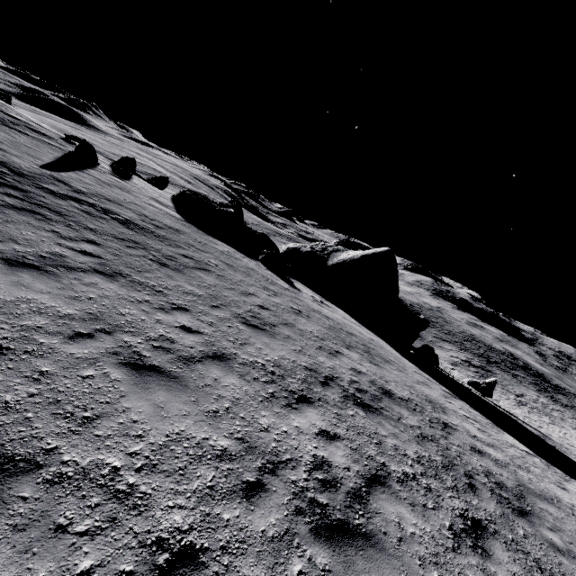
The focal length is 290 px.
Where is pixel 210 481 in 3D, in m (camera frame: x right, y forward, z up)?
(-1.09, 4.02, -2.69)

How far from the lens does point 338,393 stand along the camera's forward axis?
7941 mm

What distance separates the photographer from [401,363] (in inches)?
592

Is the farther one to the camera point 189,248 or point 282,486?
point 189,248

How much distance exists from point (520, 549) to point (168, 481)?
6931 mm

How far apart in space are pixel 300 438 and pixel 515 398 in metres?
48.0

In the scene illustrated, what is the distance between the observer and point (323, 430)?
243 inches

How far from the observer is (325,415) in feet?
22.1

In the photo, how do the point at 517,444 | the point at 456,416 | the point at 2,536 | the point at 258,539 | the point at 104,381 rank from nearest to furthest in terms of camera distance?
the point at 2,536 → the point at 258,539 → the point at 104,381 → the point at 456,416 → the point at 517,444

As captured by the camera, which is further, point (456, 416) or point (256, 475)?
point (456, 416)

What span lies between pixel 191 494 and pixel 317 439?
280 cm

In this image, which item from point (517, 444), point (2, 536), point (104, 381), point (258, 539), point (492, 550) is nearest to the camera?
point (2, 536)

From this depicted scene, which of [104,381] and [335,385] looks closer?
[104,381]

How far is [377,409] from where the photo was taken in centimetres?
822

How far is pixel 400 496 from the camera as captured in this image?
17.9ft

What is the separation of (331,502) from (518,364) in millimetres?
74936

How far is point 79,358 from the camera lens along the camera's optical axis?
16.1 feet

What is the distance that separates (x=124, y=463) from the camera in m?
3.72

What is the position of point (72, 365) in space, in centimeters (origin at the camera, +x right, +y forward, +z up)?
(-353, 471, -127)

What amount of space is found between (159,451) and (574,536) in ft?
32.6

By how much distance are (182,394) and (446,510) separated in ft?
18.5

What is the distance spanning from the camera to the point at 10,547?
2.62m

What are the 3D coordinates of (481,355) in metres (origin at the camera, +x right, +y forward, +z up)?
(36.74, 54.81, -12.76)
